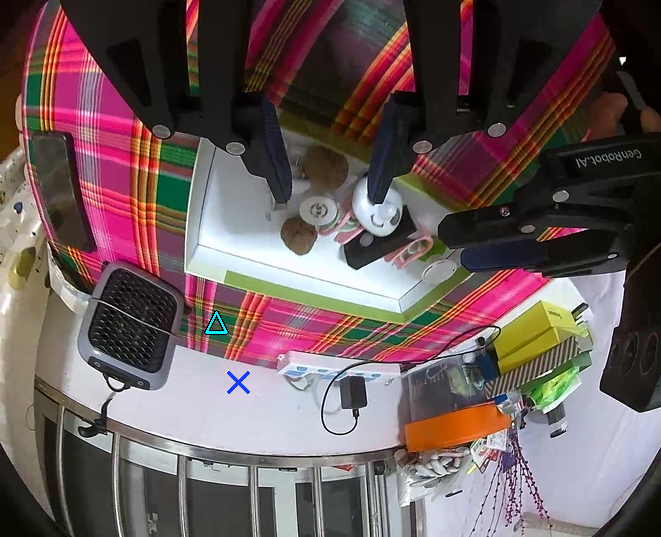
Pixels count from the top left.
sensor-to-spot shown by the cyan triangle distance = 34.8cm
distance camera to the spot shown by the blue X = 45.1cm
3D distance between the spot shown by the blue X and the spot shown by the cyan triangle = 18.6cm
